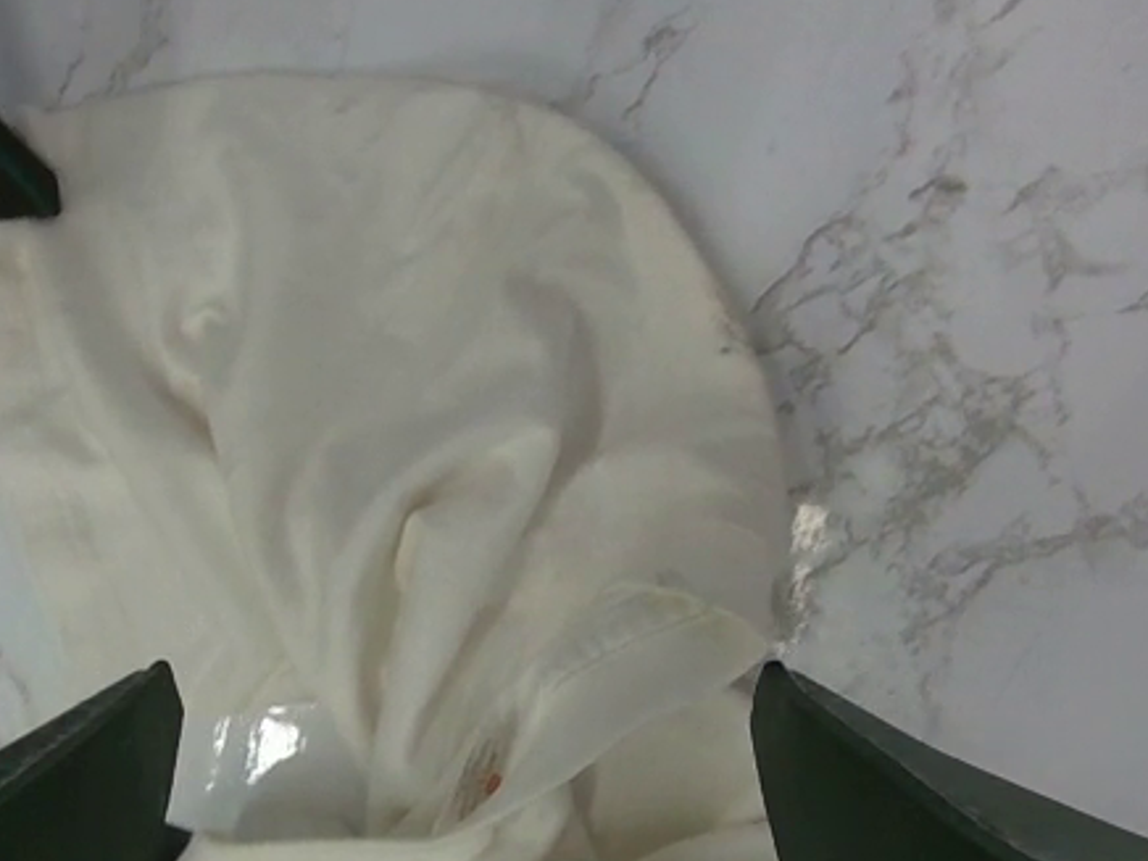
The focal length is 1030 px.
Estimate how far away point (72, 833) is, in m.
0.11
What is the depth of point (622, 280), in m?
0.27
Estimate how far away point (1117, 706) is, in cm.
26.2
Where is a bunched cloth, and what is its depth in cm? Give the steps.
Pixel: (401, 391)
Endpoints: (68, 677), (778, 602)
Size in the image = sqrt((778 - 68)^2 + (677 - 602)^2) = 714 px
Actual size: about 21.4 cm
Depth = focal length * actual size / size in the image = 1030 * 21.4 / 714 = 30.9 cm
